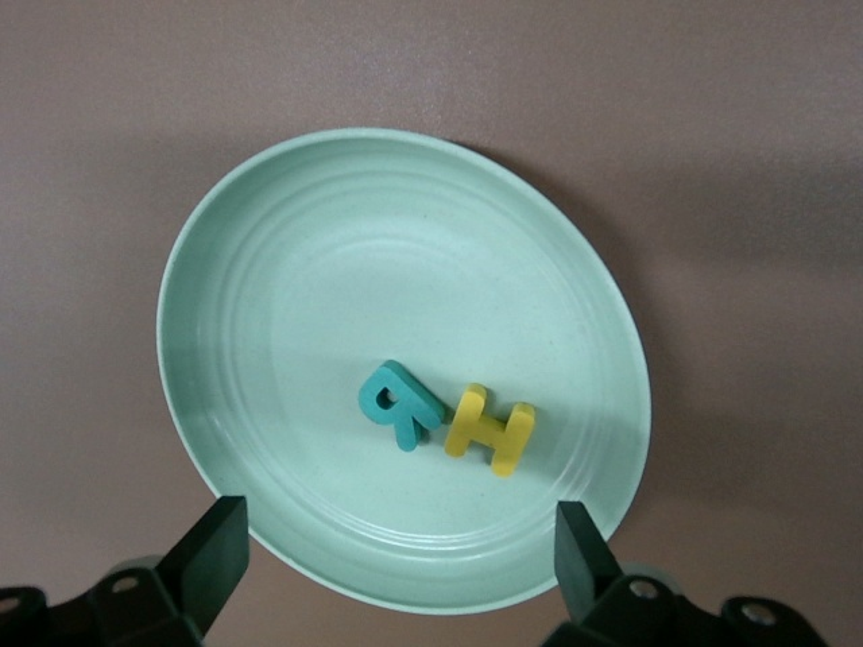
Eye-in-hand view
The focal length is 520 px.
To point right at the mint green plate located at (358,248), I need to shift 0.8 in left and 3.5 in up.
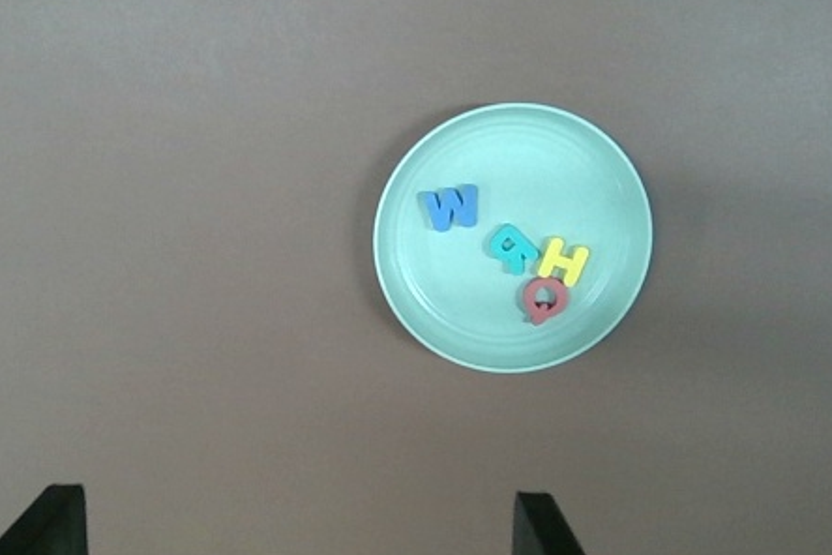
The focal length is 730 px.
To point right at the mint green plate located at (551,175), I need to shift 6.3 in right and 3.4 in up.
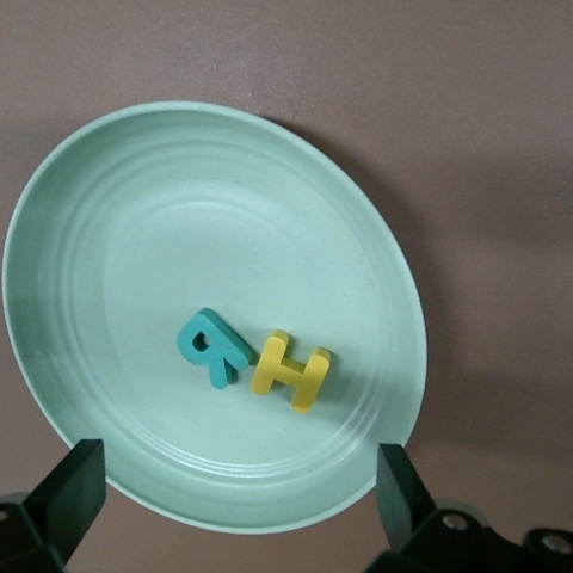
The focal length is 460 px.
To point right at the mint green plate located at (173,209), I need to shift 1.3 in left and 3.7 in up.
